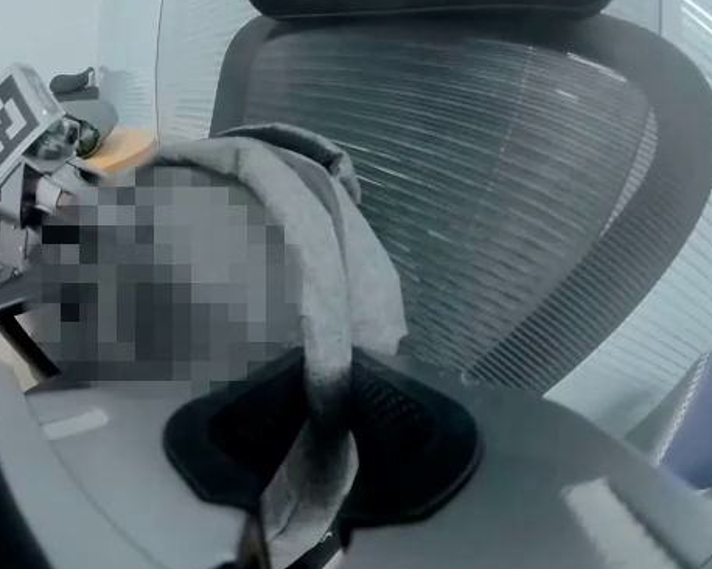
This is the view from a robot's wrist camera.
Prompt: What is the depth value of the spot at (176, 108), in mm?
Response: approx. 428 millimetres

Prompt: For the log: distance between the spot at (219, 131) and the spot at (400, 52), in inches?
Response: approx. 10.8 inches

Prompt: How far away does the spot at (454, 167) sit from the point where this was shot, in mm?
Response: approx. 174 millimetres

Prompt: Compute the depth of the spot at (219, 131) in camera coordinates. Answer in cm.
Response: approx. 26.3 centimetres

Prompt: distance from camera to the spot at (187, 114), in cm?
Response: approx. 42.7 centimetres

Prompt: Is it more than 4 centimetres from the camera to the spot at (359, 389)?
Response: yes

